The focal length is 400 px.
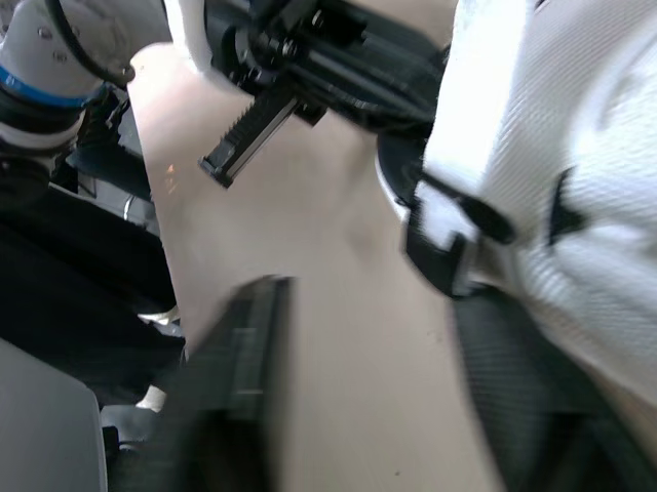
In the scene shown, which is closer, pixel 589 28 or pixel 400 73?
pixel 589 28

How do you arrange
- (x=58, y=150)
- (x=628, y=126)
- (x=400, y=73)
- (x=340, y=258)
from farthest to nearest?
(x=58, y=150)
(x=340, y=258)
(x=400, y=73)
(x=628, y=126)

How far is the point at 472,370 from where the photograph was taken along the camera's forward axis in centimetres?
8.0

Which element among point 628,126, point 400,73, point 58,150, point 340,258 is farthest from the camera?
point 58,150

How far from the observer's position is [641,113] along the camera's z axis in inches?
2.56

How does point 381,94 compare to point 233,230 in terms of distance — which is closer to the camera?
point 381,94

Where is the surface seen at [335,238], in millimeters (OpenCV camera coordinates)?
(2, -5, 178)

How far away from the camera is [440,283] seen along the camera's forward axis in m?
0.094

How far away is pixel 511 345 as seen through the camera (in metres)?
0.072

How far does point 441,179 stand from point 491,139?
14 millimetres

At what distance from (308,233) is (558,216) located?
0.411 feet

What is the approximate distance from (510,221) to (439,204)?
1.6 cm

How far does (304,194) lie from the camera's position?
19.8 cm

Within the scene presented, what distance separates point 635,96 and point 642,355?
0.143 feet

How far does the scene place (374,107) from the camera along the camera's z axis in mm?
119

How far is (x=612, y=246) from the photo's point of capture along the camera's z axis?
0.066m

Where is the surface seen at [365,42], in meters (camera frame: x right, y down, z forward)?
(0.011, -0.065, 0.125)

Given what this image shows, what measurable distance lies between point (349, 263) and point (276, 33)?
0.090m

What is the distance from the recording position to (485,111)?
3.12 inches

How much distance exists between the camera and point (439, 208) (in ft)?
0.294

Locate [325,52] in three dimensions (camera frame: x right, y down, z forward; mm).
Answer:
(-1, -63, 127)
